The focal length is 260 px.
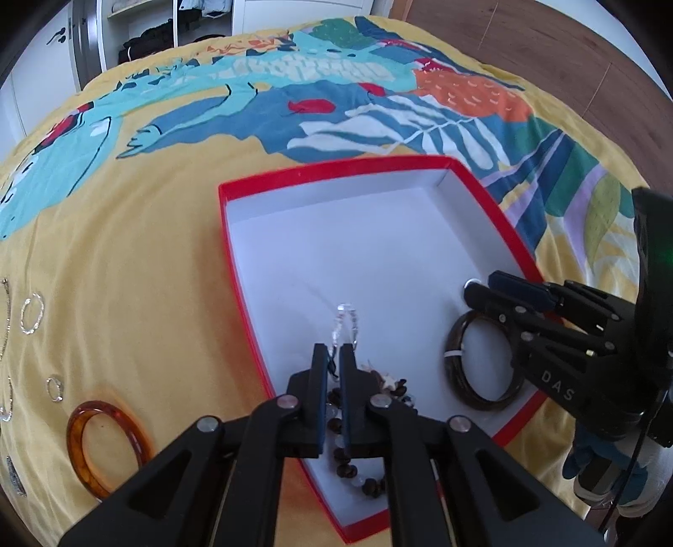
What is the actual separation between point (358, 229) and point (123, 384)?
194 millimetres

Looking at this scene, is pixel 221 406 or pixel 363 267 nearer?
pixel 221 406

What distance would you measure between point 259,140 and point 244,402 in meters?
0.23

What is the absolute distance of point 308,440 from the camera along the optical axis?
6.4 centimetres

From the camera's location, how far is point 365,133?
0.25 m

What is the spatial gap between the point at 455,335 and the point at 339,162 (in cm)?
14.2

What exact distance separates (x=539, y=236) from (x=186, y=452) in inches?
13.21

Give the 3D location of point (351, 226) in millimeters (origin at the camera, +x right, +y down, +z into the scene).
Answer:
(13, -42, 186)

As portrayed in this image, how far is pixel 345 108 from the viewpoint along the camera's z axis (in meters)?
0.28

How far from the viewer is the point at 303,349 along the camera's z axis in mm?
142

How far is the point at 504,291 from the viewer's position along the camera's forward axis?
162 millimetres

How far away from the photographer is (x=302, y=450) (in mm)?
63

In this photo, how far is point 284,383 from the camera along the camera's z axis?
0.13 m

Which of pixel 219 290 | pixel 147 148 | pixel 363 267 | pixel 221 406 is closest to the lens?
pixel 221 406

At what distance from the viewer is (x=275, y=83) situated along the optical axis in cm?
30.9

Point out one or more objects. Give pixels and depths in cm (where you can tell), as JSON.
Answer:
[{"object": "red box", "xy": [236, 185], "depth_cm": 14.5}, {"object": "dark brown bangle", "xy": [467, 378]}, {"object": "silver hoop earring", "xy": [345, 322]}, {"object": "amber bangle", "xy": [105, 446]}, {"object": "small ring", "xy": [55, 389]}]

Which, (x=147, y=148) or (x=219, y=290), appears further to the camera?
(x=147, y=148)

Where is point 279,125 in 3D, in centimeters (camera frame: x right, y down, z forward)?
(-5.9, -17.3, 24.1)
